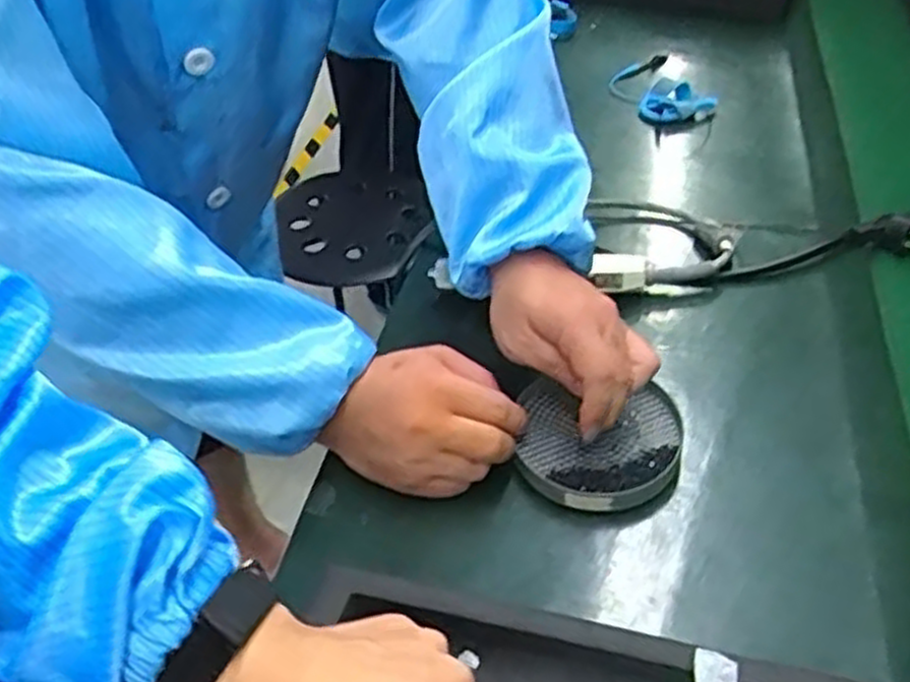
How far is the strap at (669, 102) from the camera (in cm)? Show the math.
Edges: (632, 64), (695, 126)
True size ~ 10.2 cm
Size in pixels = sqrt((695 - 632)**2 + (126 - 64)**2) = 88 px
Focal length ~ 810 px
Depth = focal length * true size / size in pixels = 810 * 10.2 / 88 = 93.9 cm
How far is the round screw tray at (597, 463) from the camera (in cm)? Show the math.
Edges: (515, 447), (682, 446)
True size ~ 11.1 cm
Size in pixels = sqrt((682 - 515)**2 + (447 - 446)**2) = 167 px
Depth = focal length * true size / size in pixels = 810 * 11.1 / 167 = 53.8 cm
